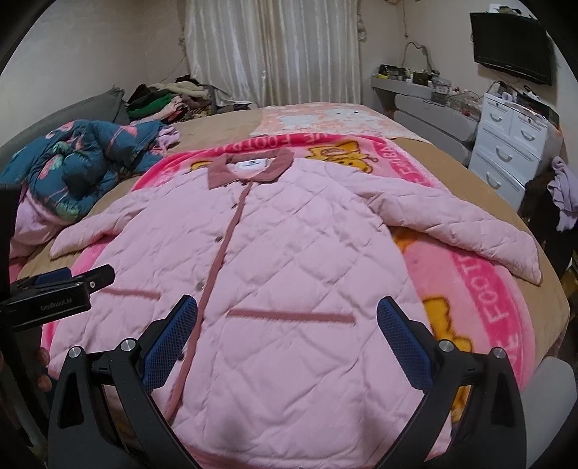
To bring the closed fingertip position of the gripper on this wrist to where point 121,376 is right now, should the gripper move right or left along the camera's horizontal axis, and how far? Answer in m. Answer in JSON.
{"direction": "left", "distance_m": 0.057}

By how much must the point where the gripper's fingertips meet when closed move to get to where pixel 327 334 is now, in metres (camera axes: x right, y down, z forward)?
(0.040, 0.063, 0.080)

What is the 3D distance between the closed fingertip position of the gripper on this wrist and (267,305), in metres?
0.124

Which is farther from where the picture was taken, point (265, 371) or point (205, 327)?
point (205, 327)

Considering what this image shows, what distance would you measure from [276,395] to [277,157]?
0.525 m

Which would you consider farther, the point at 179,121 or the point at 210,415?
the point at 179,121

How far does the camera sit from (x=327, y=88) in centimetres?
230.7

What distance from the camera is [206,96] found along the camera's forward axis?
197.8cm

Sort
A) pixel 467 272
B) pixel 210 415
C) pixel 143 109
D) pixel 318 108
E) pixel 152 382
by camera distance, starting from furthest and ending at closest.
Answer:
pixel 143 109
pixel 318 108
pixel 467 272
pixel 210 415
pixel 152 382

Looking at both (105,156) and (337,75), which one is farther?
(337,75)

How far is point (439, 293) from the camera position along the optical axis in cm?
25.6

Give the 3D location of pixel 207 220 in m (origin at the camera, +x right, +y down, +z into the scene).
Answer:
(-0.151, -0.032, 0.400)

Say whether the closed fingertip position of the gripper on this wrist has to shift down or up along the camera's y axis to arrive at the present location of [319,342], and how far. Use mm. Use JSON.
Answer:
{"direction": "down", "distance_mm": 68}

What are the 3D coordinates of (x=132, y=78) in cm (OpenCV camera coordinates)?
(-186.4, -190.7, 163.2)

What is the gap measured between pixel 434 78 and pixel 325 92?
1.382 m

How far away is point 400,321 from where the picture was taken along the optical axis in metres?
0.087

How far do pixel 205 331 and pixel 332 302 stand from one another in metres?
0.150

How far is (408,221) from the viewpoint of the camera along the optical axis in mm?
327

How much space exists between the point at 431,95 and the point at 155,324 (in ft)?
8.290

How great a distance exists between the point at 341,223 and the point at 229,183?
0.964 feet

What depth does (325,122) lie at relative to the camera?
1003 millimetres

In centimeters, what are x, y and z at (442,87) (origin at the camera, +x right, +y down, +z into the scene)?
(147.5, -142.1, 133.9)

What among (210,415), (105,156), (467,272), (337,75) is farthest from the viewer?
(337,75)

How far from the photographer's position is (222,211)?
1.376 feet

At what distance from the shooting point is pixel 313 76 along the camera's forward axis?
218.8 centimetres

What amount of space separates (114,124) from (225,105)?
6.462 ft

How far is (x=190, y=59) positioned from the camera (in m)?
1.843
